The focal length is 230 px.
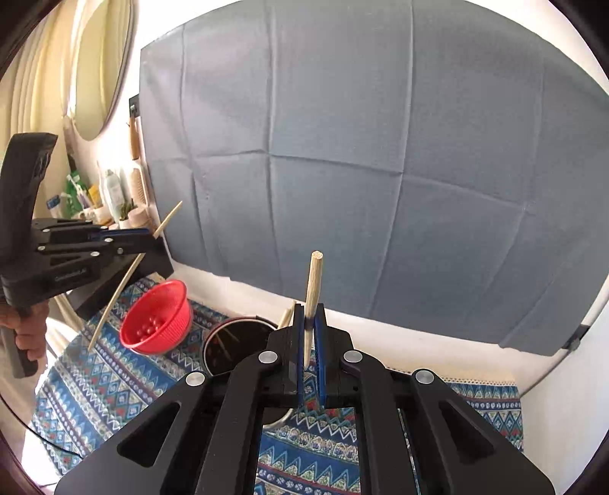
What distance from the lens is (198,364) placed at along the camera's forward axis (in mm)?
371

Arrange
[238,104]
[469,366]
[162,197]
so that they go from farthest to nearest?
[162,197] → [469,366] → [238,104]

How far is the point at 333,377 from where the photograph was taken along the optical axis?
0.235ft

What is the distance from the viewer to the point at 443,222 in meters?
0.30

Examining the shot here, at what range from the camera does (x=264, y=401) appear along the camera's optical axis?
0.07 metres

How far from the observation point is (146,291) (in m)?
0.51

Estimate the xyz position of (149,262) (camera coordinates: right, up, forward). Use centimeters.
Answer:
(-44.7, -2.7, 57.3)

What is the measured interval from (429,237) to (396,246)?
0.06 metres

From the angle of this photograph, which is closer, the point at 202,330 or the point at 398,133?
the point at 398,133

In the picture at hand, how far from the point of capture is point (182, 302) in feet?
1.20

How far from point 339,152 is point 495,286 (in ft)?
1.17

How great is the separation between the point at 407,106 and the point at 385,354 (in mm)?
426

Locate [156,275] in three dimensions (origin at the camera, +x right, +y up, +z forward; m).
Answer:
(-0.423, -0.064, 0.579)

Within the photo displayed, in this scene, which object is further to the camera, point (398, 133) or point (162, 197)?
point (162, 197)

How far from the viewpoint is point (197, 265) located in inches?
23.65

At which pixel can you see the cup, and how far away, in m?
[232, 342], 0.283 m

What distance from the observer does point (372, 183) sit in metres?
0.32

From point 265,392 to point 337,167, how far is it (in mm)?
316
